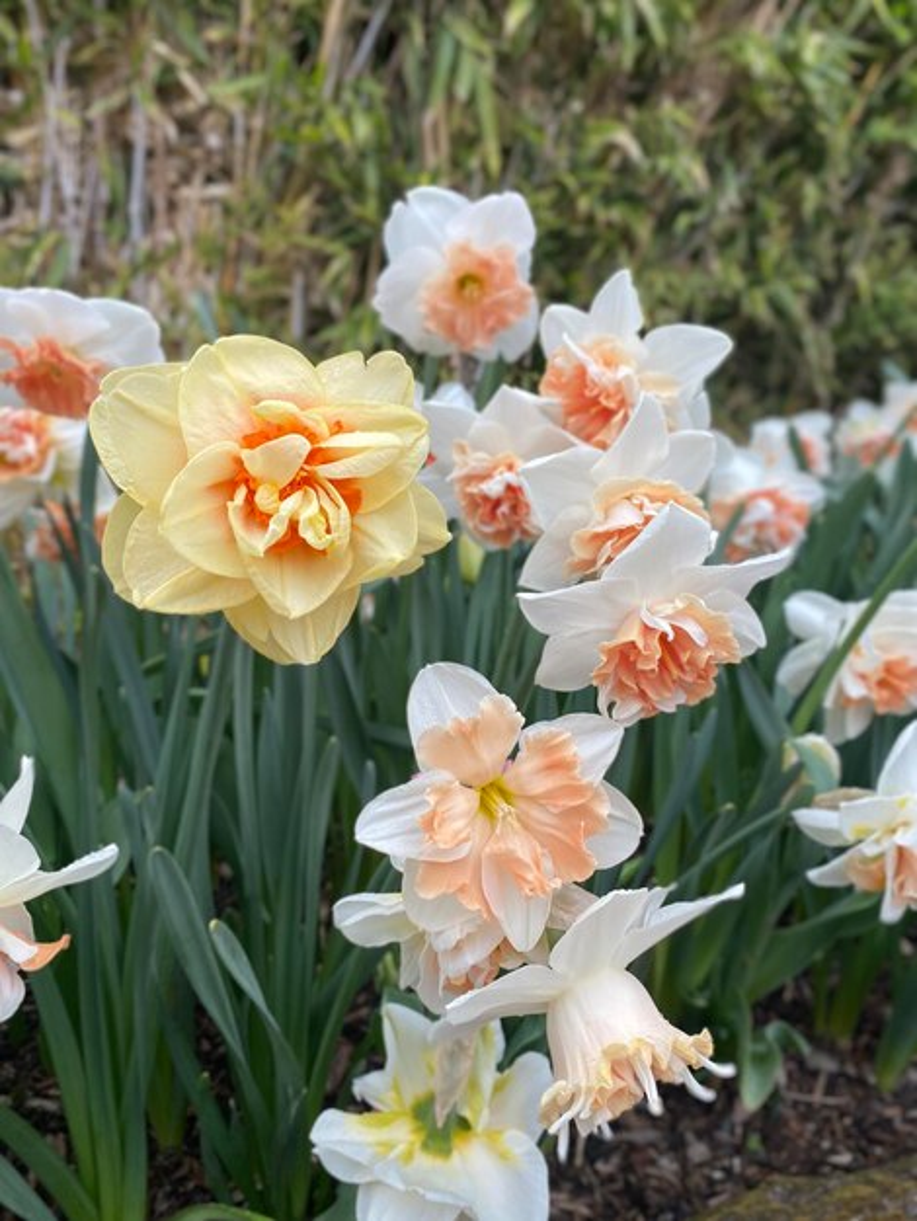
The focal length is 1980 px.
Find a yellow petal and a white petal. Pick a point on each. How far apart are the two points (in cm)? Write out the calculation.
Yellow petal: at (139, 430), depth ≈ 56.2 cm
White petal: at (670, 923), depth ≈ 59.3 cm
Offset in the image plane ≈ 21.1 cm
Depth offset = 59.3 - 56.2 = 3.1 cm
Total distance = √(offset in the image plane² + depth offset²) = √(21.1² + 3.1²) = 21.3 cm
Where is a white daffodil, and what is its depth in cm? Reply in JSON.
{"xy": [603, 1011], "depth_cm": 57.6}
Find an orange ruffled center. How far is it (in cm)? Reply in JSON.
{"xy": [506, 810], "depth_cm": 57.3}
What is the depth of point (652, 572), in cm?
59.3
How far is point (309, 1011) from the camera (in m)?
0.745
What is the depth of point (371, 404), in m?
0.565
